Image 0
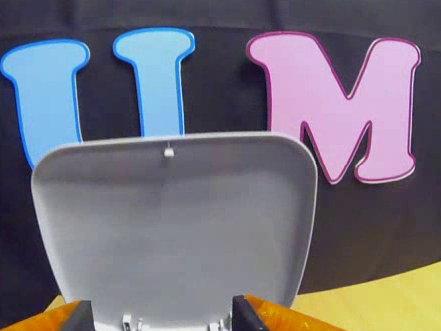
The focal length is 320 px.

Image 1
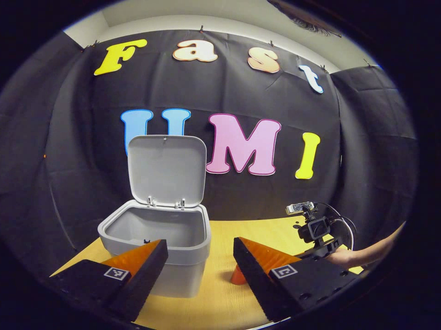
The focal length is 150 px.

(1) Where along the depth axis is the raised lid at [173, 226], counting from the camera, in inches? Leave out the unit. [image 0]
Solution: 7.9
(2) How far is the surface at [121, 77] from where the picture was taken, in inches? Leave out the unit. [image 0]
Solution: 17.5
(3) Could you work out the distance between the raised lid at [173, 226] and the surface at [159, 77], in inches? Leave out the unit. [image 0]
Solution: 12.8
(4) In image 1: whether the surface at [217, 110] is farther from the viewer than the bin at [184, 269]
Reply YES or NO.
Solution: YES
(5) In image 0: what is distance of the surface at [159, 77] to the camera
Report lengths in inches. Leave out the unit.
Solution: 17.9
